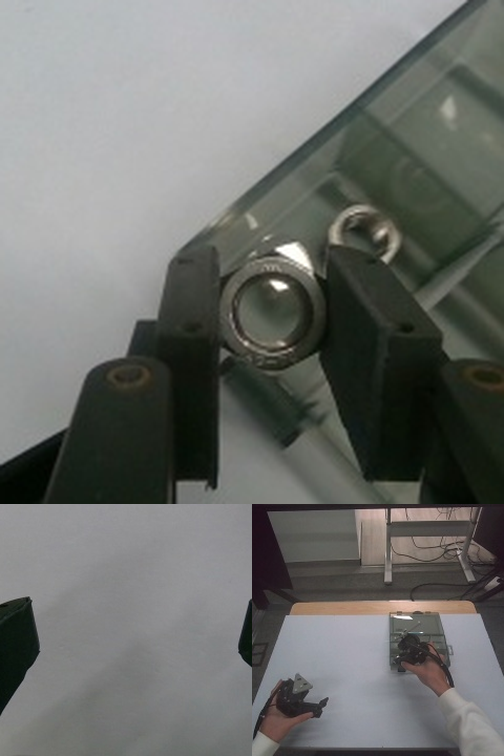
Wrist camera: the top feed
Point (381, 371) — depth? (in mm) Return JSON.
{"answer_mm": 74}
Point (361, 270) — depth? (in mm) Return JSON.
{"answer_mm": 93}
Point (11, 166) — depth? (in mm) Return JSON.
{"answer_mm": 179}
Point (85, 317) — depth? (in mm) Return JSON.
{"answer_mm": 166}
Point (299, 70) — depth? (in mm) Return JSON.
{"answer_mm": 192}
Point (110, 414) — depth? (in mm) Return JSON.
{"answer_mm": 62}
